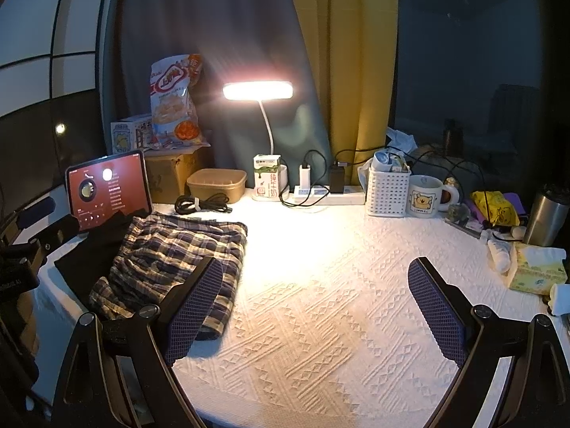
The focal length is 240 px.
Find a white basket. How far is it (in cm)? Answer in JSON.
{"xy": [387, 197], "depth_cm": 55.4}
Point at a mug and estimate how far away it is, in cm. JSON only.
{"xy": [424, 190], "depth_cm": 53.7}
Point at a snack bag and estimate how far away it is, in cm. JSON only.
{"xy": [173, 75], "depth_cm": 56.7}
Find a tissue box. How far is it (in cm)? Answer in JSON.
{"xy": [131, 132], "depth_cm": 54.0}
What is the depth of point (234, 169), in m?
0.697
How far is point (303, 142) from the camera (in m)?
0.610
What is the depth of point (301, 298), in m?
0.350
